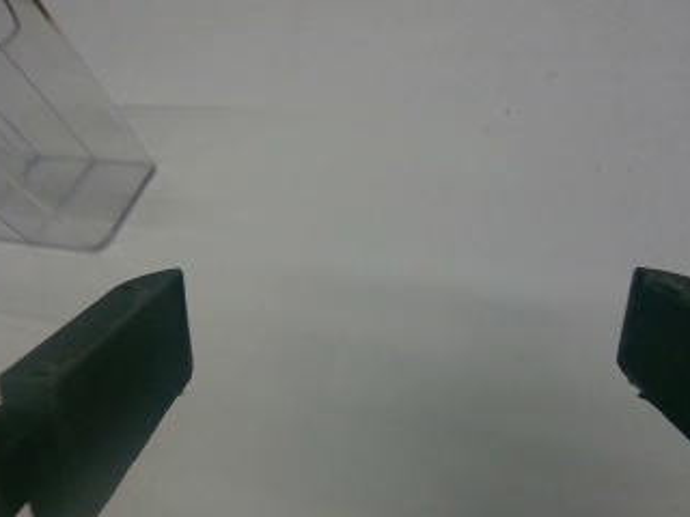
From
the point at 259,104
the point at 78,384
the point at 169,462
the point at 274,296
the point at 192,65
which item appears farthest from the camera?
the point at 192,65

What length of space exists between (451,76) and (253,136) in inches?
4.30

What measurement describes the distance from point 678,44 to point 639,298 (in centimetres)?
21.6

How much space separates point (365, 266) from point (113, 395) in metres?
0.127

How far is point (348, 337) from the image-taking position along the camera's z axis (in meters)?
0.171

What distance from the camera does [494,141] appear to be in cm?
21.4

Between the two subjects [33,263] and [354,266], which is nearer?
[354,266]

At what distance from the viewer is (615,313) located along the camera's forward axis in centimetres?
15.8

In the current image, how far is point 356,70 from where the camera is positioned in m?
0.264

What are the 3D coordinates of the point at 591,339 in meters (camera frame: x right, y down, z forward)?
(0.083, 0.027, 0.155)

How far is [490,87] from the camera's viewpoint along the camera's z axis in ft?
0.773

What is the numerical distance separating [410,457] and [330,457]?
25mm

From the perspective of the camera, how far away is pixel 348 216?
0.204 metres

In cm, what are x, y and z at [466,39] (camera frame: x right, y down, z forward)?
(6.9, -12.4, 26.2)

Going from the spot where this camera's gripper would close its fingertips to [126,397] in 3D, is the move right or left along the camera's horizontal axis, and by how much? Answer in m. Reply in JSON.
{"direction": "left", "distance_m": 0.046}

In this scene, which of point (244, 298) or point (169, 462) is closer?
point (169, 462)

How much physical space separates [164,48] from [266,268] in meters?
0.212

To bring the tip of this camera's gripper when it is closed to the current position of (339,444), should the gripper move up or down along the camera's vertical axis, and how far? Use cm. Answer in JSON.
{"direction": "down", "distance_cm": 5.2}

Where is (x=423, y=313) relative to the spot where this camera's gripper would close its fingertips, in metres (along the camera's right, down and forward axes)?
(0.017, 0.012, 0.060)

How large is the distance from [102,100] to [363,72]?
133 mm

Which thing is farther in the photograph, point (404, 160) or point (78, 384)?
point (404, 160)

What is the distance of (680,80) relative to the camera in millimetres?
214

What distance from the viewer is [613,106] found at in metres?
0.213

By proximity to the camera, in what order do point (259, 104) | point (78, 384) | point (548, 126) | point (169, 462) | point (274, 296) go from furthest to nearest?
point (259, 104) → point (548, 126) → point (274, 296) → point (169, 462) → point (78, 384)

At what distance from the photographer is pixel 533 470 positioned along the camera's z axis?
136mm

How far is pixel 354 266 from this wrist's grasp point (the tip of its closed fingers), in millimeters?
78

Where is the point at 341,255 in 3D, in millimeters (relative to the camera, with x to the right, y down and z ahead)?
(-1, -1, 193)
